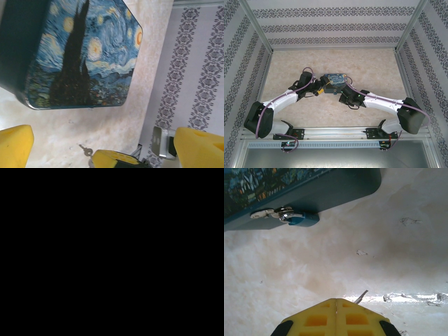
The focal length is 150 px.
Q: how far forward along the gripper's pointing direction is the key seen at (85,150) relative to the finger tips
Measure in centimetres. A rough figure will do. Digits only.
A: 14
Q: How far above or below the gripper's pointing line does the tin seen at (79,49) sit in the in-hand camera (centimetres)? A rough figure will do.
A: up 4
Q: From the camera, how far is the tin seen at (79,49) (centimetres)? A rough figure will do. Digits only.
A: 13
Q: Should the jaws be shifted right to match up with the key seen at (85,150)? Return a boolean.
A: false
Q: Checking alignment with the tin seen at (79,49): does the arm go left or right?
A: left
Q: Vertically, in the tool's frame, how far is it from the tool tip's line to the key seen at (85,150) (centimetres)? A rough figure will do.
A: down 20
